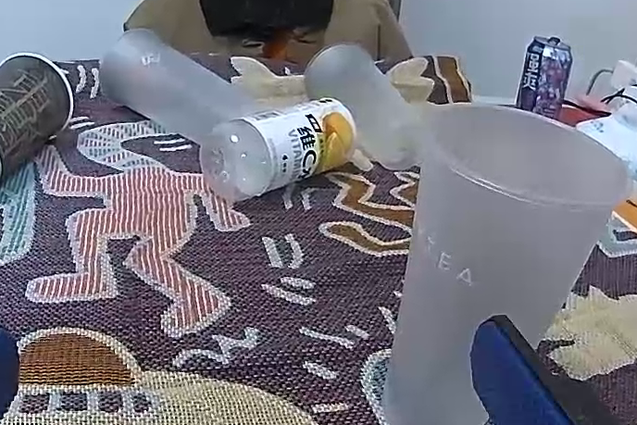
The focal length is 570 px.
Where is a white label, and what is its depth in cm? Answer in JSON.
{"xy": [312, 137], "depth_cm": 45.7}
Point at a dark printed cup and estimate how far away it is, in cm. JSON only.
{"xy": [18, 108], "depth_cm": 44.2}
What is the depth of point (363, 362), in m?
0.298
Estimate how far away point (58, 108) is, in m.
0.494
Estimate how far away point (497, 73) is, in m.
1.503
